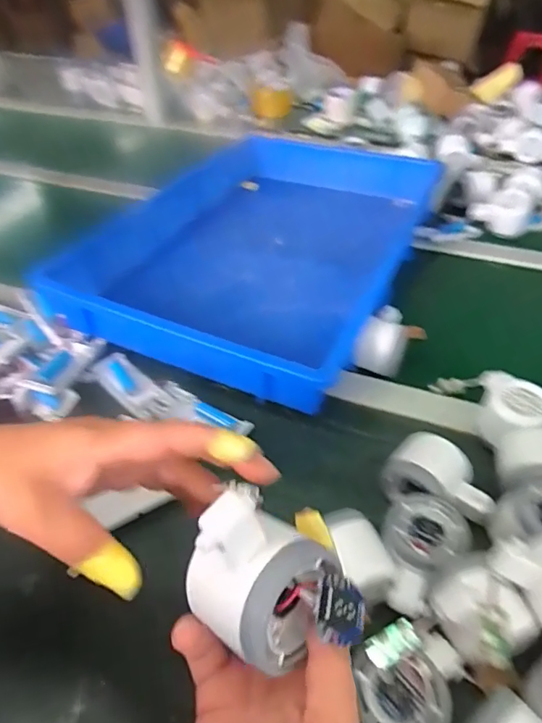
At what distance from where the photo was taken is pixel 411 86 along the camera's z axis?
43.23 inches

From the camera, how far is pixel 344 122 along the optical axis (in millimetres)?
1164

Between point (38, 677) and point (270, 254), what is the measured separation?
1.803ft

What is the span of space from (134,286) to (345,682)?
0.56 m

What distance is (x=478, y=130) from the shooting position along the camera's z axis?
0.99 m

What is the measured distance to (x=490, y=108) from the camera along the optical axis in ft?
3.45

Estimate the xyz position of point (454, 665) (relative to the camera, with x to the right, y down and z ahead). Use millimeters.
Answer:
(120, 198, 335)

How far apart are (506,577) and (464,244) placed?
54.0 centimetres

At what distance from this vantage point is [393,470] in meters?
0.43

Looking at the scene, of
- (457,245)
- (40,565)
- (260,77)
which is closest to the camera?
(40,565)

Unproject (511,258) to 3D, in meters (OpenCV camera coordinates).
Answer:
(0.353, -0.152, 0.757)

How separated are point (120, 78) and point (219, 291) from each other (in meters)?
0.98

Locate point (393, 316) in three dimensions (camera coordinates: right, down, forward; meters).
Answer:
(0.140, -0.052, 0.591)

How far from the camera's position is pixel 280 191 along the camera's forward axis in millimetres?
908

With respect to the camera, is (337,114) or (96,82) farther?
(96,82)

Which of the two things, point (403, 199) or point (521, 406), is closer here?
point (521, 406)

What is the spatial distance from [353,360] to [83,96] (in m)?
1.25

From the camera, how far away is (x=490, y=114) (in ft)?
3.41

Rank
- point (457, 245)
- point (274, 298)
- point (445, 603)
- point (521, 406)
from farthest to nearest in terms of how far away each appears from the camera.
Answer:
point (457, 245) → point (274, 298) → point (521, 406) → point (445, 603)

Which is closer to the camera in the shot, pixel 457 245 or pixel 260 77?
pixel 457 245

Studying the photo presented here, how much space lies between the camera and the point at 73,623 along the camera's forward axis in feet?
1.27

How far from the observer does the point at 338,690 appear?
0.699 ft

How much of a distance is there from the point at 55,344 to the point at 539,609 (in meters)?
0.53
